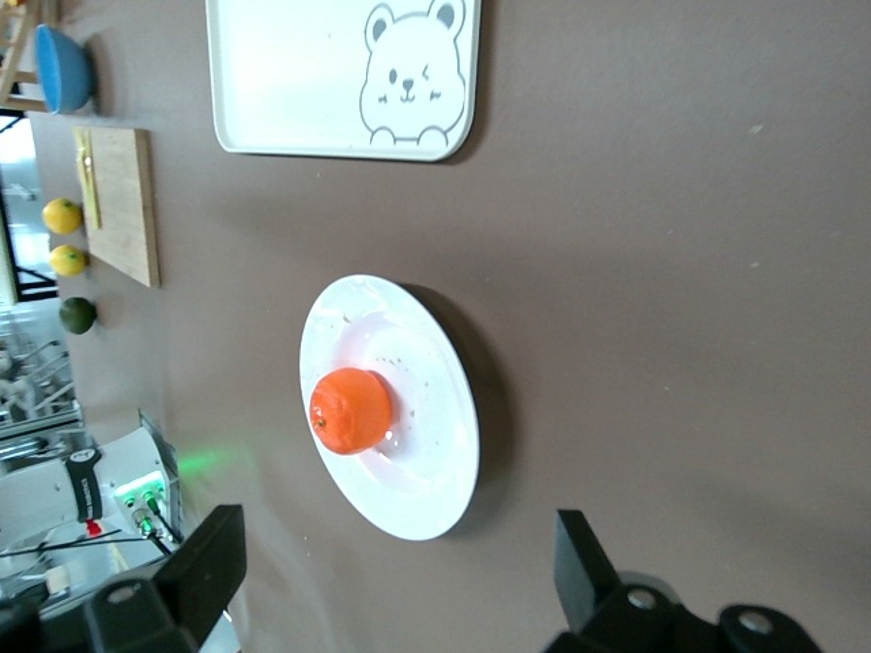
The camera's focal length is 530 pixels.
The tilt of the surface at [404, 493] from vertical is 66°.
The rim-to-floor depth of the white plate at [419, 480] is 27 millimetres.
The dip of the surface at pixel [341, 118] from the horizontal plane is 1°.
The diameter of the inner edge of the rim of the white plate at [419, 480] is 215 millimetres.
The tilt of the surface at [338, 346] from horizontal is 27°.
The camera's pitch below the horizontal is 44°.
